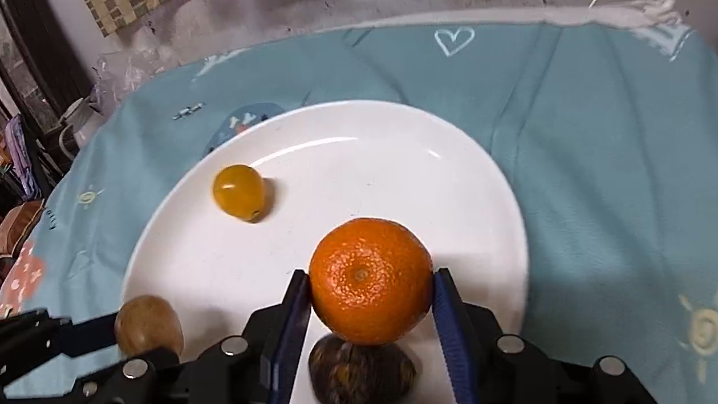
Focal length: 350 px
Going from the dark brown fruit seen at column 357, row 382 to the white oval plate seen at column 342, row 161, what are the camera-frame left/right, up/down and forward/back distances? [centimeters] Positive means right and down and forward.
-1.6, -10.0, 12.1
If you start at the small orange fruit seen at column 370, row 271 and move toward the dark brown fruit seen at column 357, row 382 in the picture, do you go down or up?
down
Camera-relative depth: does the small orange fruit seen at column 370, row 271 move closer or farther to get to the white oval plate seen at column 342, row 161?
farther
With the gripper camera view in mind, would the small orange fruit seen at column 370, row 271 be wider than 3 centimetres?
yes
